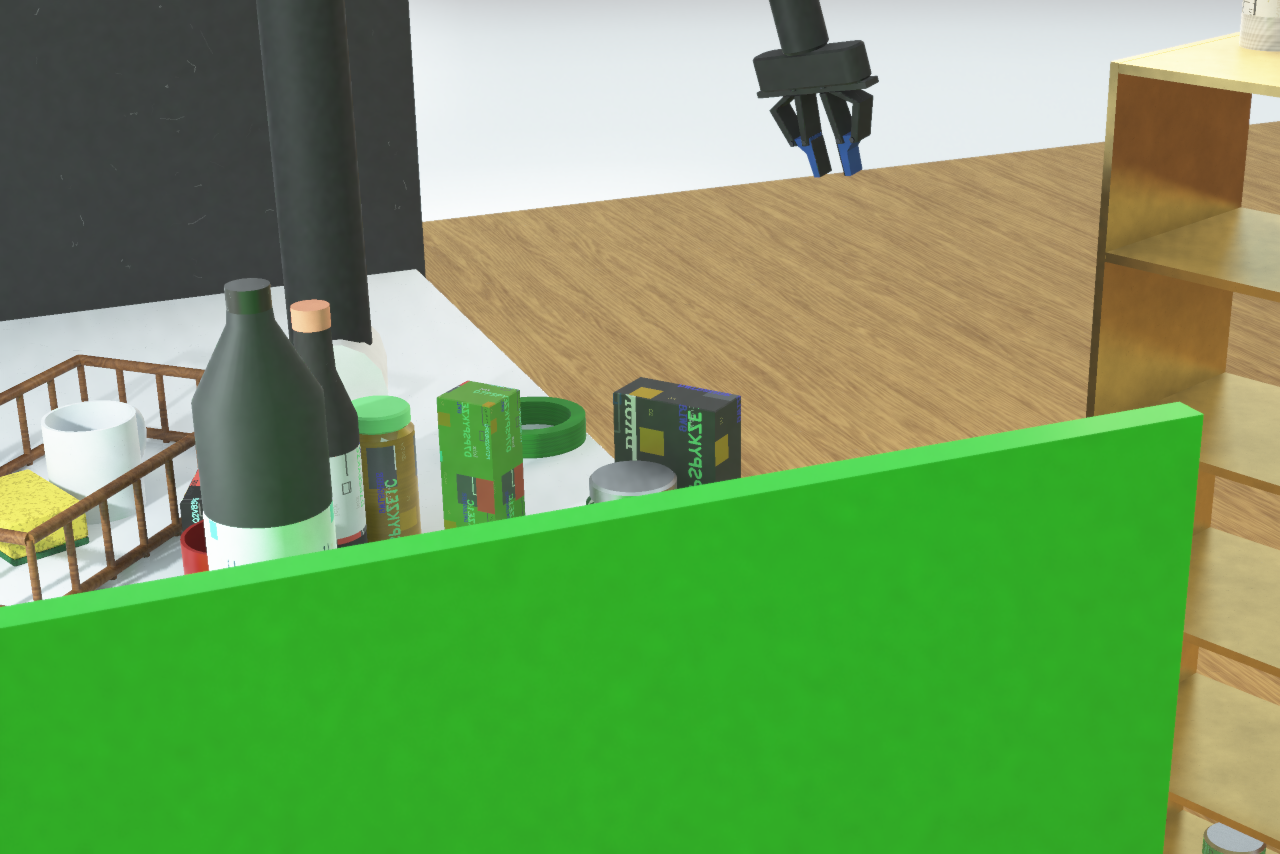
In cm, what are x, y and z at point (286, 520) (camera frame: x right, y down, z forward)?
(-23.6, 6.2, 127.9)

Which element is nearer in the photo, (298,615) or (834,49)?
(298,615)

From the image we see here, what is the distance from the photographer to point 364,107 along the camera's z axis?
2301 mm

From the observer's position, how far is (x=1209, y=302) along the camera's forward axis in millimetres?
2509

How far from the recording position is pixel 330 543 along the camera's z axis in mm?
1316

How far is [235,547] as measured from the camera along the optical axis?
128.5 cm

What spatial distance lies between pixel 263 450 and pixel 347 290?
38.4 centimetres

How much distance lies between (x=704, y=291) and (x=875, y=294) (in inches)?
18.59

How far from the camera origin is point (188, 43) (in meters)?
2.200

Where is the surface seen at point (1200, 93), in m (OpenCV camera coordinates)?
(0.692, -0.412, 2.367)

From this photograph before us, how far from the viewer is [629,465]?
1404 mm

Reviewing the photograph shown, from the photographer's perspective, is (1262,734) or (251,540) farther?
(1262,734)

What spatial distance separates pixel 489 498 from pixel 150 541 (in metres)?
0.390

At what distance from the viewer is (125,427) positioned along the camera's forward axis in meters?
1.666

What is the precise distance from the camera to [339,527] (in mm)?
1523

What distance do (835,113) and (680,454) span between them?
0.378 metres
